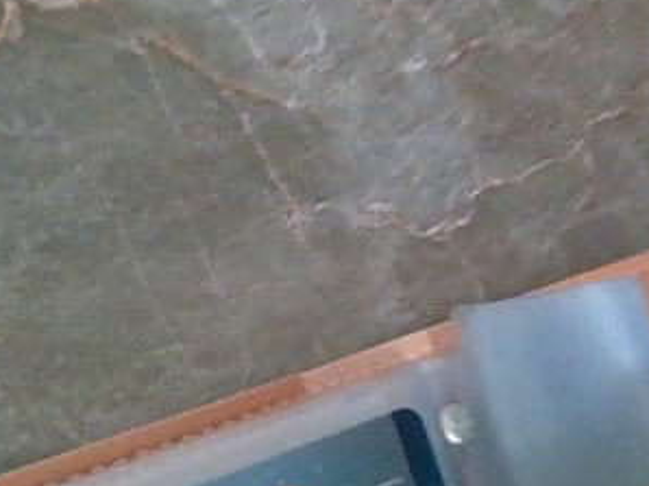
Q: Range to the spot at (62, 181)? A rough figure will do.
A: 13 centimetres
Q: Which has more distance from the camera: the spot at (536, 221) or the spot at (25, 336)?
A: the spot at (536, 221)
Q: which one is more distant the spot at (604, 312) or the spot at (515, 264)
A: the spot at (515, 264)
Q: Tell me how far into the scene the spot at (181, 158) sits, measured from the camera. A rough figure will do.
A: 14 centimetres
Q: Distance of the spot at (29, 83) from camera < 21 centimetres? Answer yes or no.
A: yes
